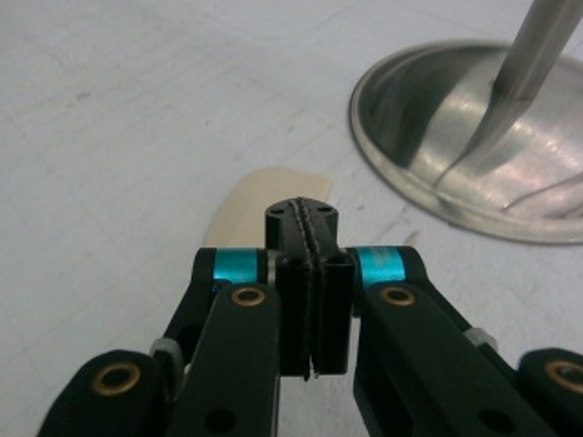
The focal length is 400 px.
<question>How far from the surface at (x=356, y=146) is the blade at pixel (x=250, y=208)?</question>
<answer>0.063m</answer>
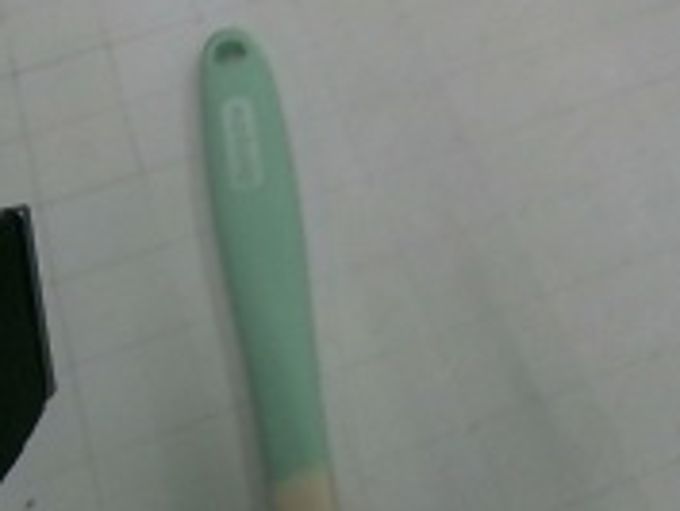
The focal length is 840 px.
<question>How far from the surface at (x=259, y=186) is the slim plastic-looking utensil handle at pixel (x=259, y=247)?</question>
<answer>0.015m</answer>
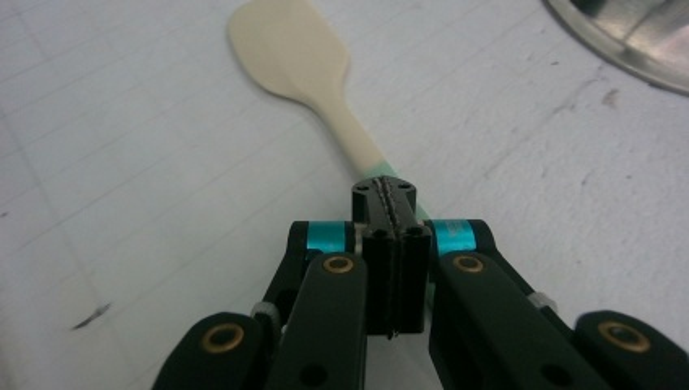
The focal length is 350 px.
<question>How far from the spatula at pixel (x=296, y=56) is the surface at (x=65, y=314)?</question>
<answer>0.121m</answer>
